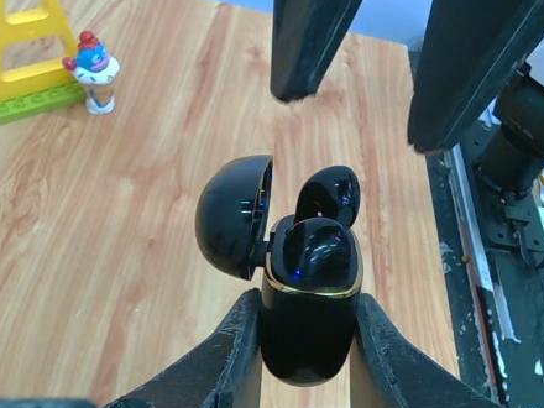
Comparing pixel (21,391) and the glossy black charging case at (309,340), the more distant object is pixel (21,391).
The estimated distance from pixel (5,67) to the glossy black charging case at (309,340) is five hundred forty-five millimetres.
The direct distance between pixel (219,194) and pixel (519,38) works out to sixty-nine millimetres.
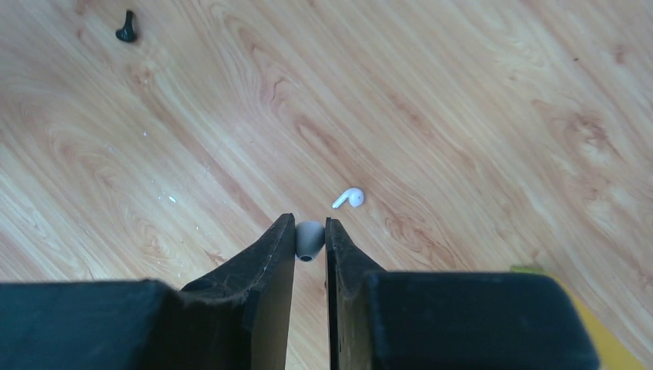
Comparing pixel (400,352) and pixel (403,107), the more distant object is pixel (403,107).
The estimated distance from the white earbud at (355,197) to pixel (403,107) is ninety-seven millimetres.
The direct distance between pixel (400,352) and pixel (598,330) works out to three hundred five millimetres.
